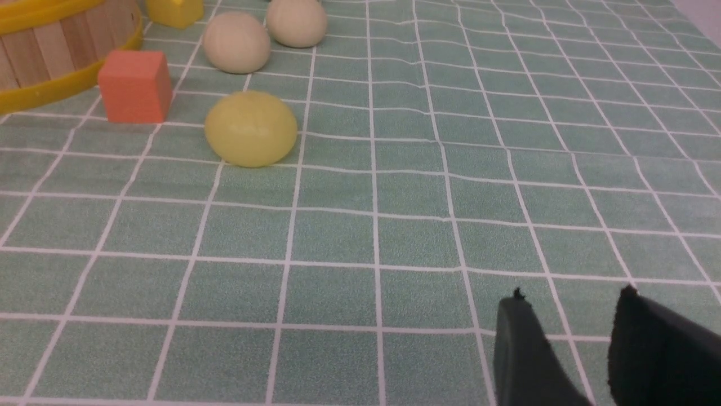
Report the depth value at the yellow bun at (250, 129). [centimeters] 30 centimeters
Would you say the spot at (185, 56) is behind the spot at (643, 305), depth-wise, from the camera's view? yes
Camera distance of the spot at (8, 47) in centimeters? 32 centimeters
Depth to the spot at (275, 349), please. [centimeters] 23 centimeters
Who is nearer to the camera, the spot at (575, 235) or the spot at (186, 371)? the spot at (186, 371)
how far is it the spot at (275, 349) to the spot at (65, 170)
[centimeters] 18 centimeters
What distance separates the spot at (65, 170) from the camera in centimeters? 31 centimeters
